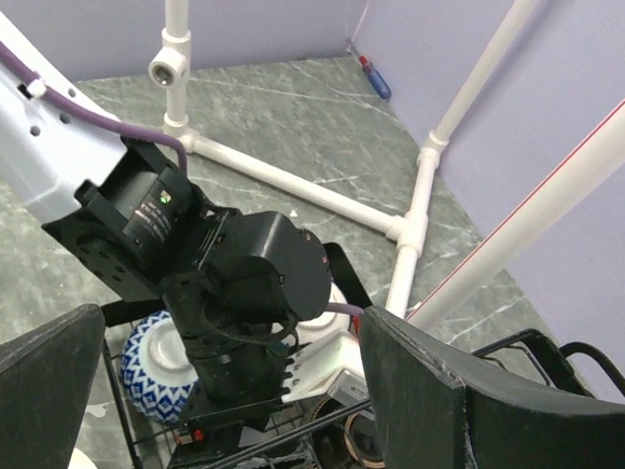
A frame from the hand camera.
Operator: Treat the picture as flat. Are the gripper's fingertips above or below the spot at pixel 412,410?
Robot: above
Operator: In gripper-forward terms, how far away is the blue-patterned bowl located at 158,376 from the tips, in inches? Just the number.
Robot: 4.4
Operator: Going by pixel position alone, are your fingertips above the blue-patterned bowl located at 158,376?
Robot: yes
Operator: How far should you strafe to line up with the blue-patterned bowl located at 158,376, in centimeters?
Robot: 7.8 to the left
